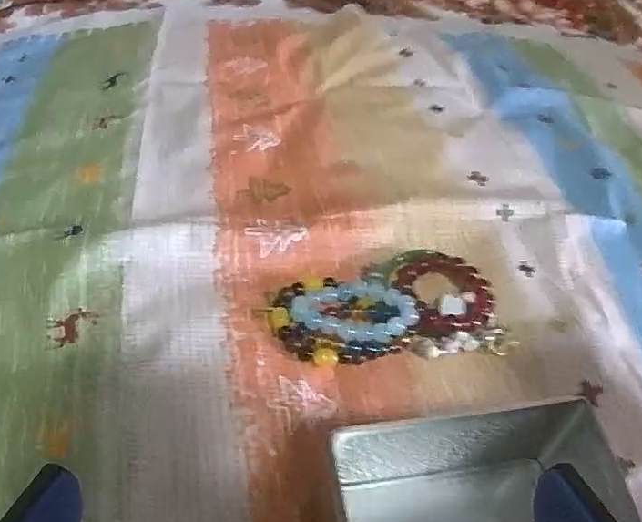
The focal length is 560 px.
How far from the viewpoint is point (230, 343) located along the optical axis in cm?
33.6

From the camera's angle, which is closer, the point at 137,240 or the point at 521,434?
the point at 521,434

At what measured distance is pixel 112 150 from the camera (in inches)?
18.07

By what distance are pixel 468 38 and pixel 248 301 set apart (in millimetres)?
554

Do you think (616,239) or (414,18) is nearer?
(616,239)

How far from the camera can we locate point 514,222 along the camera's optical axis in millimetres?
446

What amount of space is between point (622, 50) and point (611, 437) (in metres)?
0.773

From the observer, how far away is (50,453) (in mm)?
268

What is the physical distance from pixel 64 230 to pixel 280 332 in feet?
0.578

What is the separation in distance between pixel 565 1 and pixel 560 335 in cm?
77.9

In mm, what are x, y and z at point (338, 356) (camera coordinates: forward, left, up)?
(344, -11, -59)

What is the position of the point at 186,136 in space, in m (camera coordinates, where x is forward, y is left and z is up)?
(0.484, 0.119, 0.113)

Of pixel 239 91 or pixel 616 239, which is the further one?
pixel 239 91

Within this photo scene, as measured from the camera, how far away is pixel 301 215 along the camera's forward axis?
42.2 cm

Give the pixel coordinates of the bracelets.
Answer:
(388,308)

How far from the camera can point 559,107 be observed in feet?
2.020

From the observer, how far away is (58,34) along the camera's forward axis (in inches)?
24.53

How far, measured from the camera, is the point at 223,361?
0.325m

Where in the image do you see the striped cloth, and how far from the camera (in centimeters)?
[79,224], 39.2 centimeters
